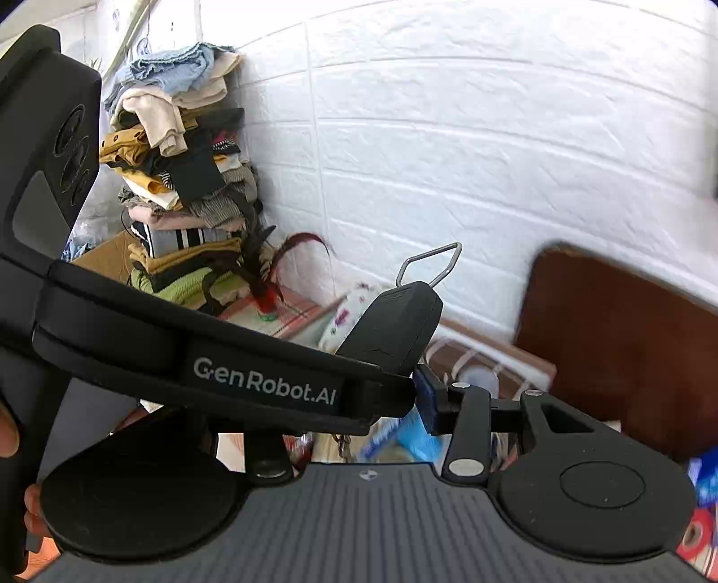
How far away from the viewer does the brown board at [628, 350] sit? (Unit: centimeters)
27.8 centimeters
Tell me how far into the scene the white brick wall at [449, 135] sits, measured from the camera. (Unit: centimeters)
32.7 centimeters
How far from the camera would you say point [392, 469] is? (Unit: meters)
0.058 meters
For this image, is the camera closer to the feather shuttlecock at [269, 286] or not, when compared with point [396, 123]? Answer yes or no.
No
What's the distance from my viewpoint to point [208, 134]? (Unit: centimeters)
47.4 centimeters
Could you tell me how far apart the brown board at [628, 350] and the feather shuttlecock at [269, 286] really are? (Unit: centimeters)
55.2 centimeters
